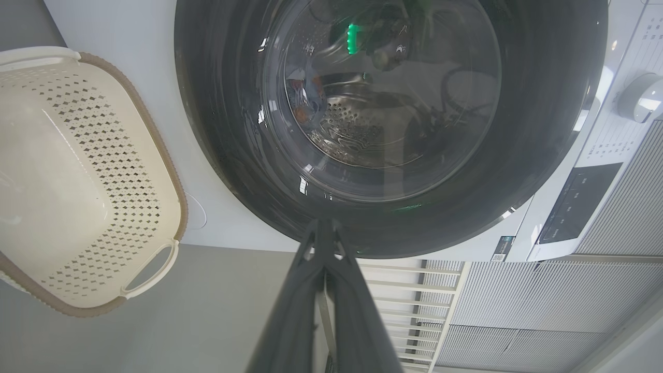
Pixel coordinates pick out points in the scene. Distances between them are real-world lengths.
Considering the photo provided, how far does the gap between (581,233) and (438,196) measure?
0.29m

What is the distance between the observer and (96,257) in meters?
0.35

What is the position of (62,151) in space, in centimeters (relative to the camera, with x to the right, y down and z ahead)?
(-38.2, -3.9, 34.8)

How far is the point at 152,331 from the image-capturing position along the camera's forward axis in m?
0.49

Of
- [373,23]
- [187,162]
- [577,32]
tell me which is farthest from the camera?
[187,162]

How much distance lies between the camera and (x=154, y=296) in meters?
0.50

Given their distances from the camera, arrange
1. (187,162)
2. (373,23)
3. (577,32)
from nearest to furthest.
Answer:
1. (577,32)
2. (373,23)
3. (187,162)

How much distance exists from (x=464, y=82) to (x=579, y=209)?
0.29 metres

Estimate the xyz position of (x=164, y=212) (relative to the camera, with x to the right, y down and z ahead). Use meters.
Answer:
(-0.273, 0.056, 0.419)

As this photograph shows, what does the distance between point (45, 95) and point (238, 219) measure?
1.062 ft

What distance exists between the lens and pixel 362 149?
0.40 m

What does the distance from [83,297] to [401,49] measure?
49.0 cm

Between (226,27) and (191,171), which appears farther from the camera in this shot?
(191,171)

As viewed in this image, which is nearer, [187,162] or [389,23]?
[389,23]

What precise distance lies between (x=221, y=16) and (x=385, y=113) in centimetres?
23.3

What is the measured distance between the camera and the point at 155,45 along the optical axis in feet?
1.08

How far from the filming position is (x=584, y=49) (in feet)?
0.74

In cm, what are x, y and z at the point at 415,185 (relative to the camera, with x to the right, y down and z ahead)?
(12.9, 1.0, 37.9)

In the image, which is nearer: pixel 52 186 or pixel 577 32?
pixel 577 32

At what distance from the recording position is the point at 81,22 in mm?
326

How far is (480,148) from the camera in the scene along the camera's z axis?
326mm

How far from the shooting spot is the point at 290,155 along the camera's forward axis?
0.40 metres

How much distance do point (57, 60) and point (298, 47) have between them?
0.859 feet
